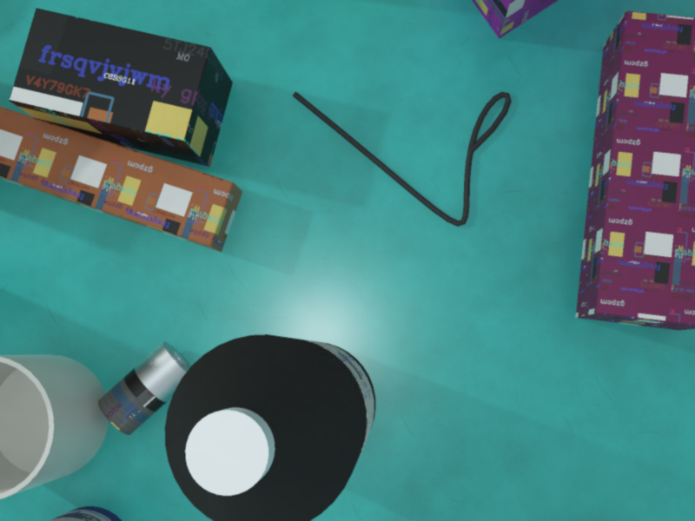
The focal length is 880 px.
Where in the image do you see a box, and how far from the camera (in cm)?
(123, 86), 57.7 cm

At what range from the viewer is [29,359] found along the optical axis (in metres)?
0.567

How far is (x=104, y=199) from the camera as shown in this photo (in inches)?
24.07

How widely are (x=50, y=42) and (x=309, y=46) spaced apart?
7.18 inches

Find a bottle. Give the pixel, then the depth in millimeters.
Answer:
(268, 428), 330 millimeters

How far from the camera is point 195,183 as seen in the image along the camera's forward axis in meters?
0.609

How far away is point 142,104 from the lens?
575mm

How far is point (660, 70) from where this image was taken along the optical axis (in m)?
0.567

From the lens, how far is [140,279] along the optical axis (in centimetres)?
64.2

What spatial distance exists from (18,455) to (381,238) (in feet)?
0.992

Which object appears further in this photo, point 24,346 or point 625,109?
point 24,346

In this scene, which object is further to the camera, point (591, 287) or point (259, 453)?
point (591, 287)

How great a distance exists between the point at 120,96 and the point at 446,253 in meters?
0.247

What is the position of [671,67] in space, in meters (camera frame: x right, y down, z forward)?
(0.208, -0.124, 0.567)

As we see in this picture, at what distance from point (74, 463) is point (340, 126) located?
299 mm

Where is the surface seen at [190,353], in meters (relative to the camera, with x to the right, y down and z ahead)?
(-0.113, 0.067, 0.634)

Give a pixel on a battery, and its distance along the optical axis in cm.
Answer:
(144, 389), 60.0 cm

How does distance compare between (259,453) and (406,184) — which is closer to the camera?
(259,453)

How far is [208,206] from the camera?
0.606 meters

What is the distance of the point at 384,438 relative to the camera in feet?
2.031
